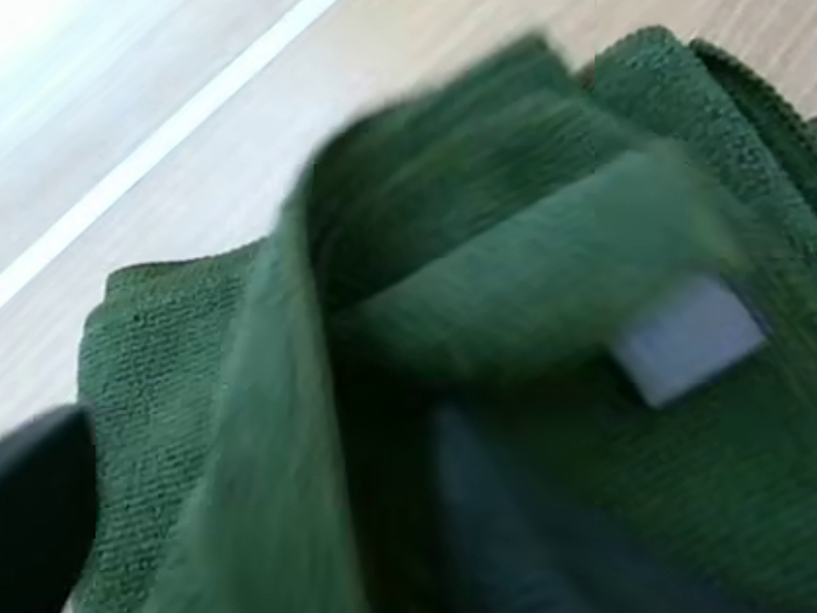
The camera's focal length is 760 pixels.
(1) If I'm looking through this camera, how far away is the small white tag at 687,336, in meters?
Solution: 0.13m
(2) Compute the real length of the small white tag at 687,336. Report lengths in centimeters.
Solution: 2cm
